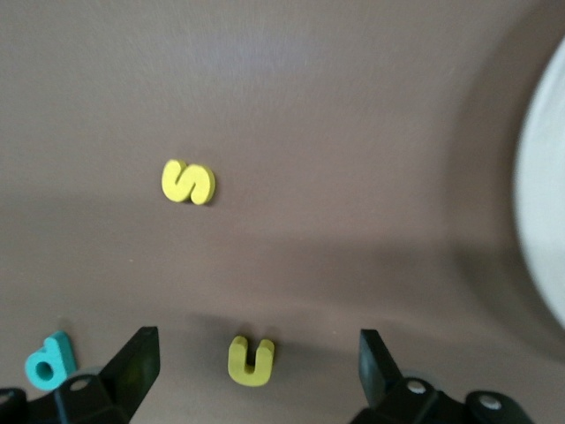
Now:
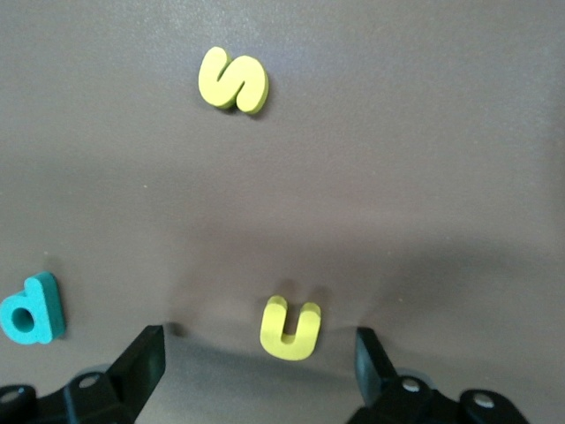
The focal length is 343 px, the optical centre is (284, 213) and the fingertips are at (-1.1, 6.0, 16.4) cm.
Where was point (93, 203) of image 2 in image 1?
[92, 276]
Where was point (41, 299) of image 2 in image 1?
[58, 353]
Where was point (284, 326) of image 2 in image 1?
[246, 359]
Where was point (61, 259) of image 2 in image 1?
[71, 320]
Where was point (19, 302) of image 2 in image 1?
[41, 357]
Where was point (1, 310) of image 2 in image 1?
[27, 364]
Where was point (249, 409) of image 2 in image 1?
out of view
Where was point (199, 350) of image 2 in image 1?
[184, 382]
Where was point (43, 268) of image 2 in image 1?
[58, 329]
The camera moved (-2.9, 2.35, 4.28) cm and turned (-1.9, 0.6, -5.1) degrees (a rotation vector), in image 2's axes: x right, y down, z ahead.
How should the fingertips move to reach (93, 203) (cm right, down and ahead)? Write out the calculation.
In image 1: (92, 276)
Lens distortion: small
Corrected for the turn = (92, 276) rotated by (1.9, -0.6, 5.1) degrees = (84, 247)
Disparity in y = 247 - 203 = 44 px
Pixels from centre = 247 - 213 = 34 px
Depth = (focal length * move down - pixels from centre * move ahead) / disparity = (343 * 2.35 - 34 * 4.28) / 44 = (806.05 - 145.52) / 44 = 660.53 / 44 = 15.0 cm
Right of the camera ~ -8.5 cm
Down from the camera ~ -0.4 cm
From the fingertips = (right, down, depth) - fingertips = (-8.5, -0.4, 15.0) - (-1.1, 6.0, 16.4) = (-7.4, -6.4, -1.4) cm
Is that point where the fingertips would close? no
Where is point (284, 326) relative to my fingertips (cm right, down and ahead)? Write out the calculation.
In image 1: (246, 359)
Lens distortion: small
Corrected for the turn = (246, 359) rotated by (1.9, -0.6, 5.1) degrees = (231, 342)
Disparity in x = 231 - 284 = -53 px
Pixels from centre = 231 - 284 = -53 px
Depth = (focal length * move right - pixels from centre * move ahead) / disparity = (343 * (-2.9) - (-53) * 4.28) / (-53) = (-994.7 - (-226.84)) / (-53) = -767.86 / (-53) = 14.5 cm
Right of the camera = (x - centre x) * depth / focal length = (284 - 284) * 14.5 / 343 = 0.0 cm
Down from the camera = (y - centre y) * depth / focal length = (326 - 213) * 14.5 / 343 = 4.8 cm
From the fingertips = (right, down, depth) - fingertips = (0.0, 4.8, 14.5) - (-1.1, 6.0, 16.4) = (1.1, -1.2, -1.9) cm
Is that point where the fingertips would close? maybe
